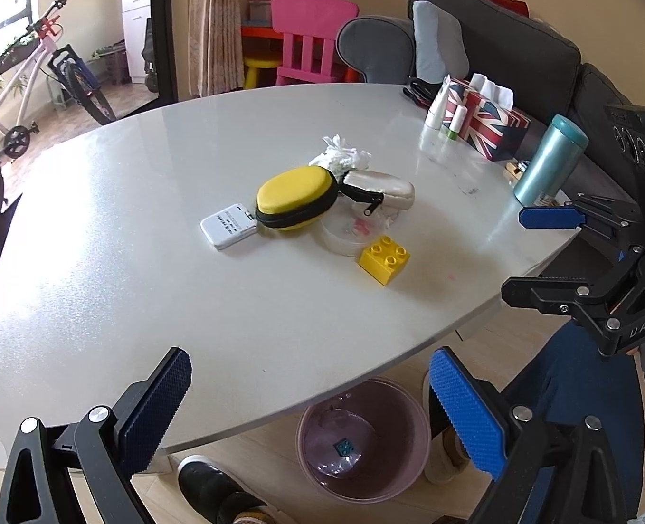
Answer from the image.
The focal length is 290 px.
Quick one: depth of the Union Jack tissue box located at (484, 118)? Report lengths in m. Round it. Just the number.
0.42

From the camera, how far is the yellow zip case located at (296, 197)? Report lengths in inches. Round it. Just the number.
9

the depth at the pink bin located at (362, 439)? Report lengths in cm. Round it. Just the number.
53

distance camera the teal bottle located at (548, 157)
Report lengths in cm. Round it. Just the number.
31

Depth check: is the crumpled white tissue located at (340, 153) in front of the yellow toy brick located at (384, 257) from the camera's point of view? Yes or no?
No

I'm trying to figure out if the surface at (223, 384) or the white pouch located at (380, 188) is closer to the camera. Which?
surface at (223, 384)

